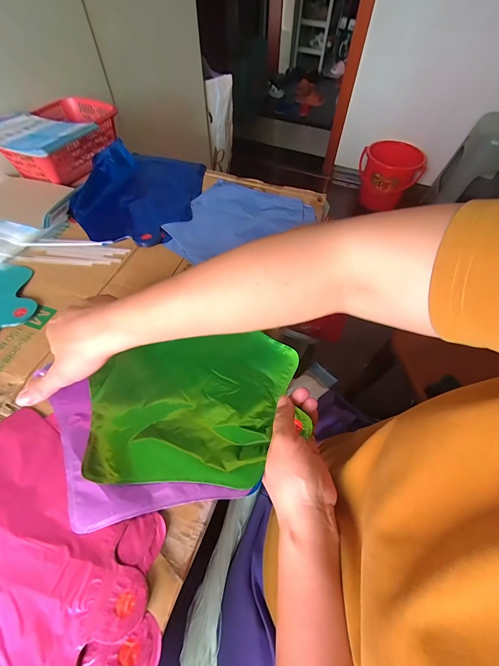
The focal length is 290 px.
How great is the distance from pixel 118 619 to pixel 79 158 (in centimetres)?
66.3

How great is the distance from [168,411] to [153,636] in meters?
0.173

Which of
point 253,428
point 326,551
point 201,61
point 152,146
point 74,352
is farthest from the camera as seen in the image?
point 152,146

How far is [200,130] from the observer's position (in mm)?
1224

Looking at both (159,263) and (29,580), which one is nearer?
(29,580)

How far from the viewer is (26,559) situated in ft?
0.791

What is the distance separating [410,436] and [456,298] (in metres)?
0.098

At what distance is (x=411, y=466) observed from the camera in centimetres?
19.2

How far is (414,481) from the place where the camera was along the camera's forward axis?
186 mm

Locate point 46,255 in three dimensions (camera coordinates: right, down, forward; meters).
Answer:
(-0.304, -0.117, 0.438)

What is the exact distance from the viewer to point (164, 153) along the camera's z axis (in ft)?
4.278

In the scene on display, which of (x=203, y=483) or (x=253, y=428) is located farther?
(x=253, y=428)

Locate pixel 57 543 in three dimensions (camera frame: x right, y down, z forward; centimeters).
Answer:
(-16.3, 17.8, 24.7)

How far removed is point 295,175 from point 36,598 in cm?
268.8

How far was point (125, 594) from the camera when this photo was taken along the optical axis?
8.96 inches

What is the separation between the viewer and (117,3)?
34.90 inches

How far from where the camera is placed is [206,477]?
10.48 inches

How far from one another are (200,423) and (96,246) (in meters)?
0.323

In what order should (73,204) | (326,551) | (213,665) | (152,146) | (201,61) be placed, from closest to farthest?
(326,551) → (213,665) → (73,204) → (201,61) → (152,146)

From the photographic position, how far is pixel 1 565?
0.787 feet

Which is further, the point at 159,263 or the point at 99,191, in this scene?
the point at 99,191

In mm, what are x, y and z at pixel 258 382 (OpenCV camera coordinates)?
(10, 57, 333)

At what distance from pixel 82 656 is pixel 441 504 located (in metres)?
0.275
